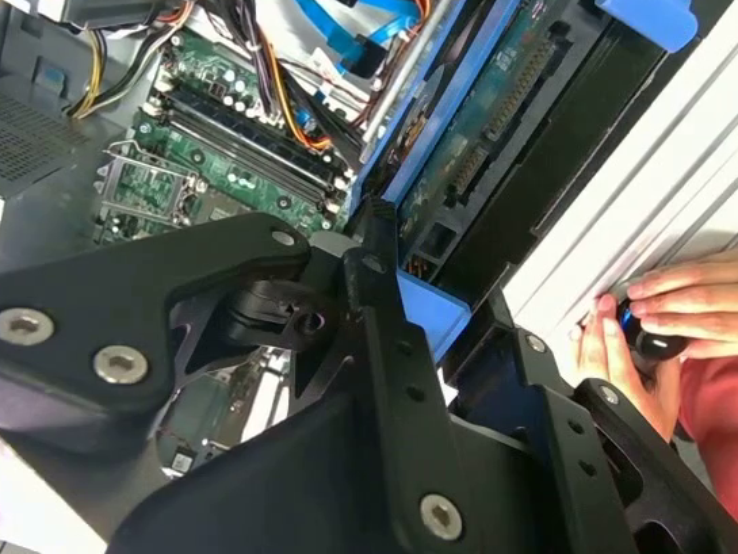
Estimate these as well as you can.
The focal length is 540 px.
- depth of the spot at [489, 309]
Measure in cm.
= 13.1
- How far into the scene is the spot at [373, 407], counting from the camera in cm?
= 7.5
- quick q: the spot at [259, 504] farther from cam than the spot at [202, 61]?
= No
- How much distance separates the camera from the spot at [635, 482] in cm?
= 10.1
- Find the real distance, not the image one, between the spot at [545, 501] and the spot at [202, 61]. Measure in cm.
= 39.6
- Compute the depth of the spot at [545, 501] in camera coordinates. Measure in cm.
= 7.9
